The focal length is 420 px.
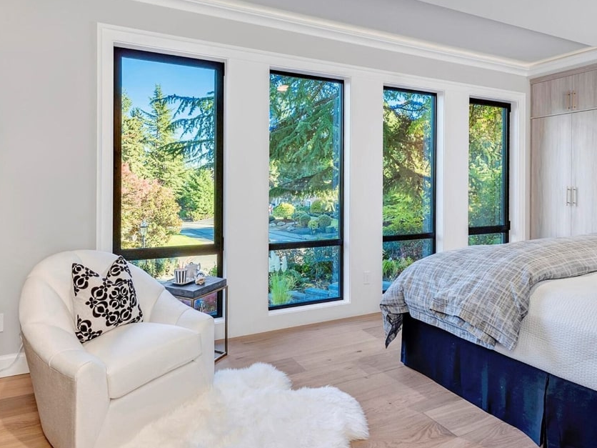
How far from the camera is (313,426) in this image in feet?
6.73

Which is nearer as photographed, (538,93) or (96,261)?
(96,261)

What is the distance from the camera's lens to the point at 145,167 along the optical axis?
3.10 meters

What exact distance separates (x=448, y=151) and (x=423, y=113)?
46 centimetres

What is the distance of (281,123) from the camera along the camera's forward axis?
3.63 m

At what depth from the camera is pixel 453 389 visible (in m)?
2.53

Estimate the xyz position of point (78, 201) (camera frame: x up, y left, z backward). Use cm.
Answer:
(15, 148, -279)

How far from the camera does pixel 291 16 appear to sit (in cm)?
346

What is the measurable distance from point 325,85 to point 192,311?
2411 mm

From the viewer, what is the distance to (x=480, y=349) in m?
2.35

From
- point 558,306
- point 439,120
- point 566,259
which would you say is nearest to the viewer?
point 558,306

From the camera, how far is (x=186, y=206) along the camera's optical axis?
3.27 meters

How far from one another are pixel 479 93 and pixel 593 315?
3.41 metres

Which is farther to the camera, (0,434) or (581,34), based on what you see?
(581,34)

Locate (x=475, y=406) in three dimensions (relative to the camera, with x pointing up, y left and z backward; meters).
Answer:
(-1.01, -0.97, -2.38)

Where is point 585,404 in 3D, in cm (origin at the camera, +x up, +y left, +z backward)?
(-77, -122, -185)

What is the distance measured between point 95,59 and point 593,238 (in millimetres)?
3477

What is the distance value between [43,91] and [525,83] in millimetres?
4943

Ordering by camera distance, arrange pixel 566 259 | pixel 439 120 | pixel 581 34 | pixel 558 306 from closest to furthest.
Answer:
pixel 558 306 → pixel 566 259 → pixel 581 34 → pixel 439 120

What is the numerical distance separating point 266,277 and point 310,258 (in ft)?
1.69

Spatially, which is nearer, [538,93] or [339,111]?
[339,111]

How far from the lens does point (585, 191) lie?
178 inches

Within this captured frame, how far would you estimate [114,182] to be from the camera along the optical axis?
2.98 m
